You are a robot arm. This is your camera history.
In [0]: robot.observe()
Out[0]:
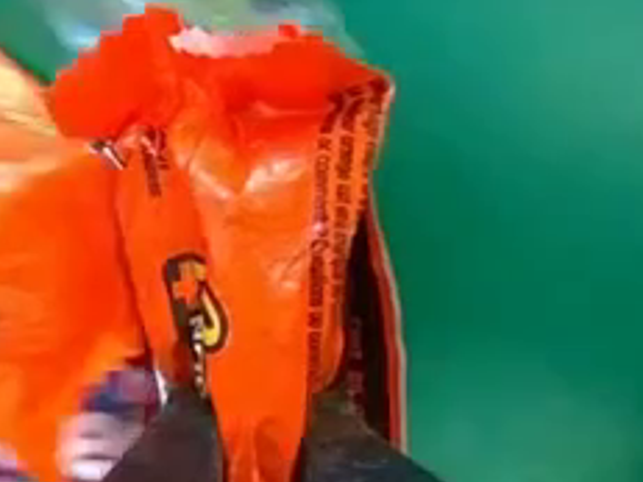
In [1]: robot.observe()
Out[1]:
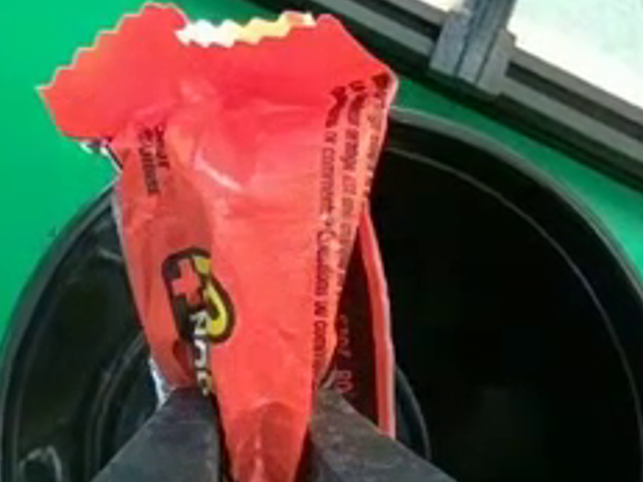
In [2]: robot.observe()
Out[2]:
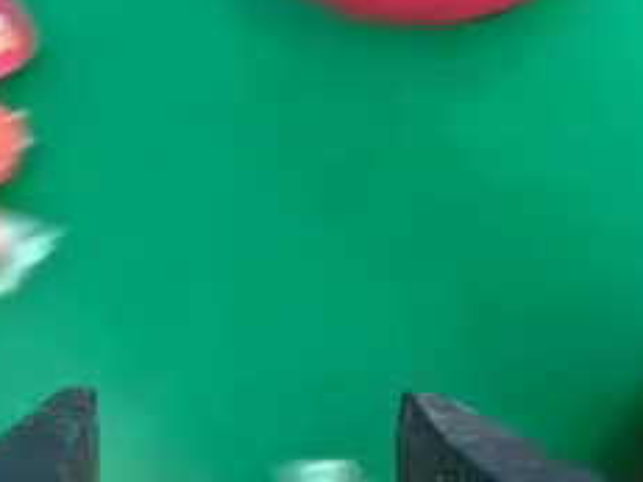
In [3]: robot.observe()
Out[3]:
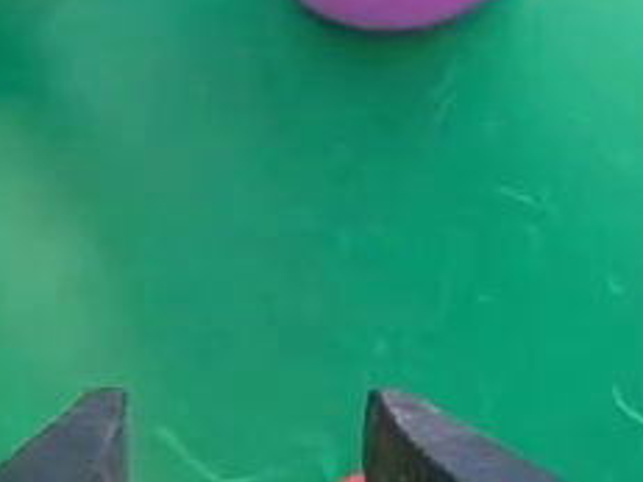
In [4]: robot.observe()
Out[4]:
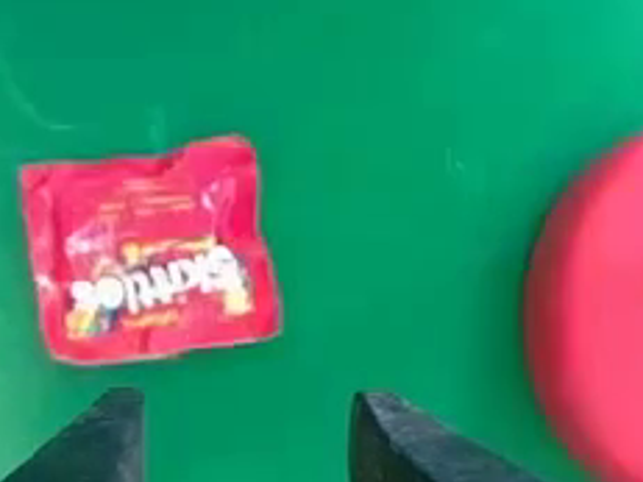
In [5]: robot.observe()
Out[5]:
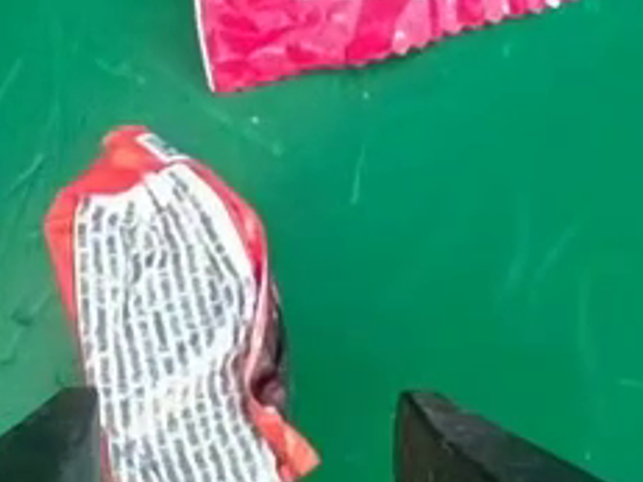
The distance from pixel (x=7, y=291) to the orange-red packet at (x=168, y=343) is 36 millimetres.
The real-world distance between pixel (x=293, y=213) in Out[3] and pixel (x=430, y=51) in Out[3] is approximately 100 millimetres.
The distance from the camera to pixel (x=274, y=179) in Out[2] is 345 millimetres.
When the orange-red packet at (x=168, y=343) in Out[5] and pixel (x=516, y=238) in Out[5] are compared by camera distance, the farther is pixel (x=516, y=238) in Out[5].
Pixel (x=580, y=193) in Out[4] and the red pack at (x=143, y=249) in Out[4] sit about 155 millimetres from each other.
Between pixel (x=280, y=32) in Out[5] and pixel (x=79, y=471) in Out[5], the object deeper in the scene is pixel (x=280, y=32) in Out[5].
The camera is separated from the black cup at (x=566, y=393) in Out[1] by 230 millimetres.
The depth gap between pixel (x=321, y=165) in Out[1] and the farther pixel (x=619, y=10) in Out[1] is 1310 millimetres.
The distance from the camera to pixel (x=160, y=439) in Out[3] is 354 millimetres.
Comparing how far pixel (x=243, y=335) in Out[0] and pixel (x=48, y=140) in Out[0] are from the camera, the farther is pixel (x=48, y=140) in Out[0].
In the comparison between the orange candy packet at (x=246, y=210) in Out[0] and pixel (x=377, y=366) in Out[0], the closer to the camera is the orange candy packet at (x=246, y=210) in Out[0].
